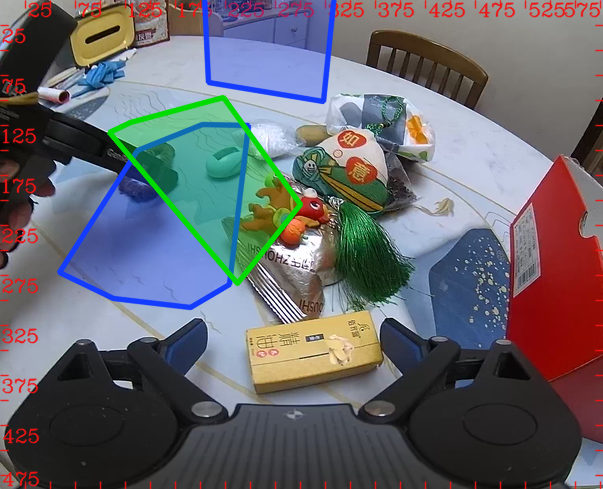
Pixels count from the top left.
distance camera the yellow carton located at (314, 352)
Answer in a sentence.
The yellow carton located at (314, 352) appears at a camera distance of 14.4 centimetres.
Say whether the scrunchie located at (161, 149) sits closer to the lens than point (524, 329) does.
No.
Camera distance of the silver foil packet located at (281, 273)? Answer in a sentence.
Along the camera's viewing axis, the silver foil packet located at (281, 273) is 18.1 centimetres out.
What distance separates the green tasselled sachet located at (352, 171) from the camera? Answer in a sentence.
Along the camera's viewing axis, the green tasselled sachet located at (352, 171) is 20.5 centimetres out.
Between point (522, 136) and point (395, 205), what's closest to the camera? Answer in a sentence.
Of point (522, 136) and point (395, 205), the one in front from the camera's view is point (395, 205).
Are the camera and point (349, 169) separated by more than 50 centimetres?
No.
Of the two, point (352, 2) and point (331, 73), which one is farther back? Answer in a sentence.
As for point (352, 2) and point (331, 73), the farther away is point (352, 2).
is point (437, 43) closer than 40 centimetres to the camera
No.
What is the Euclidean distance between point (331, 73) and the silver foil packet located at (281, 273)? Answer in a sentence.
The estimated distance from the silver foil packet located at (281, 273) to point (331, 73) is 43.1 centimetres.
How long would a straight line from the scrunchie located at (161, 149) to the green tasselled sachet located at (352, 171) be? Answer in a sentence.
Measured point to point, the scrunchie located at (161, 149) and the green tasselled sachet located at (352, 171) are 18.8 centimetres apart.
